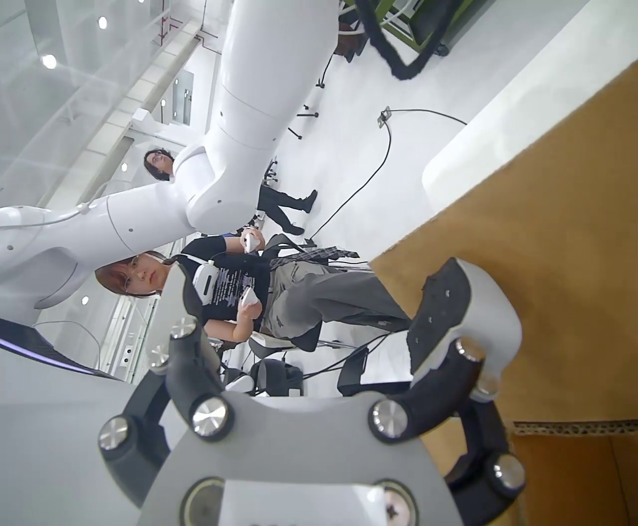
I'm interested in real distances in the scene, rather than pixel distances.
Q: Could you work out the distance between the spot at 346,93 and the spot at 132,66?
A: 4.40 m
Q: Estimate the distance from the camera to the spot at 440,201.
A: 0.37 m
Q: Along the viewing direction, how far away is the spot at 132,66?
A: 4.09 m
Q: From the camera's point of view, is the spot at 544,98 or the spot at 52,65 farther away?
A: The spot at 52,65
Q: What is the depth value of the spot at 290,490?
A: 0.05 m
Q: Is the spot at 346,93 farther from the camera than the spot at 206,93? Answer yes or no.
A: No
